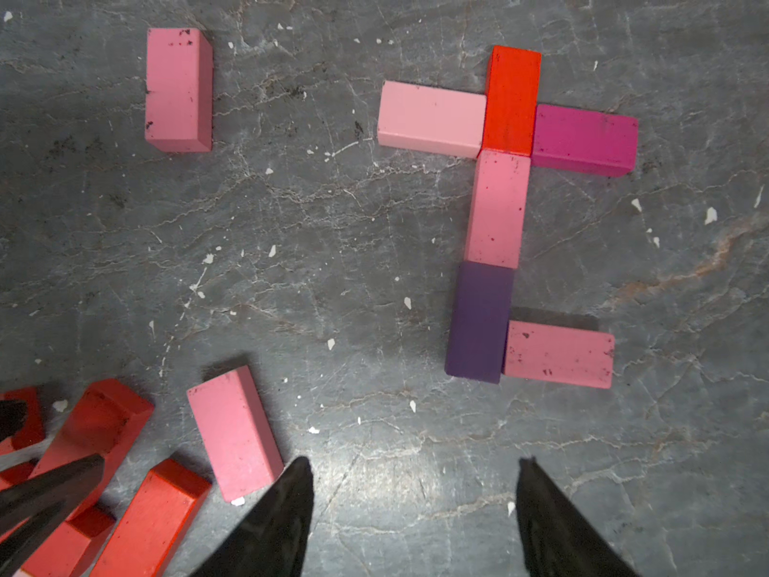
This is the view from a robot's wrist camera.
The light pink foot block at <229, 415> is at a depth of 17 cm.
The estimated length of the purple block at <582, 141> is 6 cm.
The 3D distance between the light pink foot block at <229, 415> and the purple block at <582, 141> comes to 24 cm.
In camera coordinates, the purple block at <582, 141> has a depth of 19 cm.
